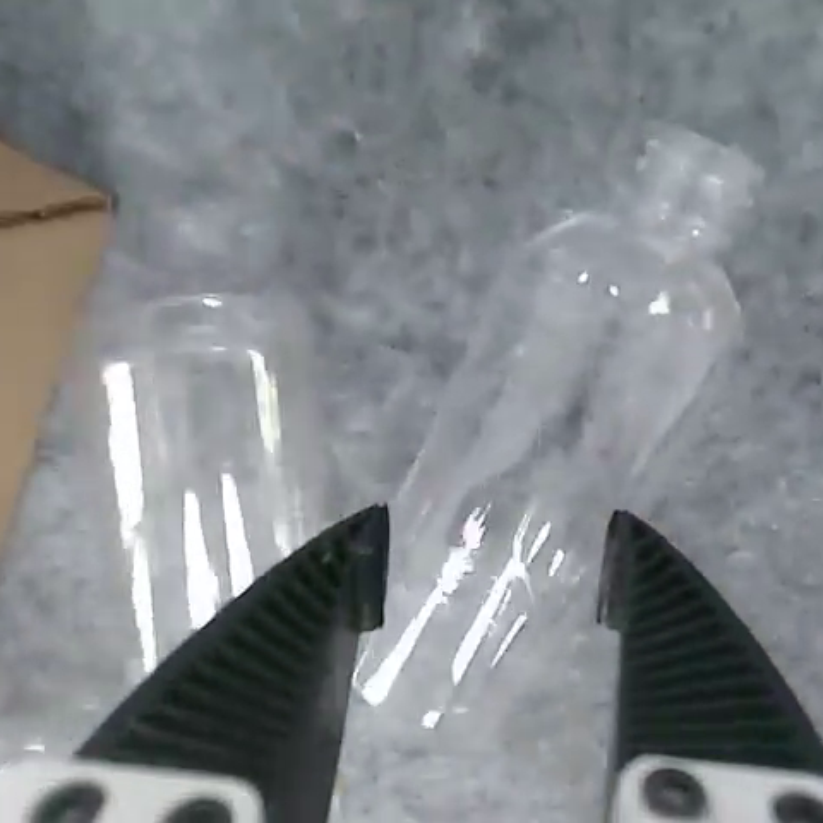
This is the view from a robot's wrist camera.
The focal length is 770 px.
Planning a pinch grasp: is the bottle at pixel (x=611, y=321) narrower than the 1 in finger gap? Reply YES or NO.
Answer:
NO.
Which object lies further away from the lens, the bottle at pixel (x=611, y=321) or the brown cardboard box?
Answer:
The bottle.
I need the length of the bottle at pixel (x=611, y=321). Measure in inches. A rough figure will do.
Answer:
6 in.
